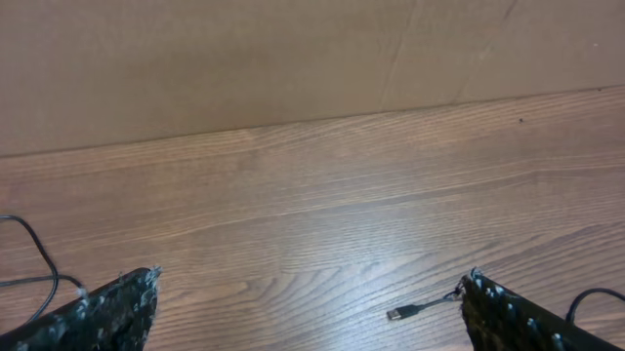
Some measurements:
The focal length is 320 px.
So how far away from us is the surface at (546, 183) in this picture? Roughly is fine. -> ~52 cm
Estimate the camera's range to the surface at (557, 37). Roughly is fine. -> ~48 cm
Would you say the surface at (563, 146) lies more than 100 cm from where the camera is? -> no
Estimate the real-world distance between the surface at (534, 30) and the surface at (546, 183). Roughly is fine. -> ~24 cm
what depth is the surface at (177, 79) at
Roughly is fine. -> ~44 cm
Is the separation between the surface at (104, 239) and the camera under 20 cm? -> no
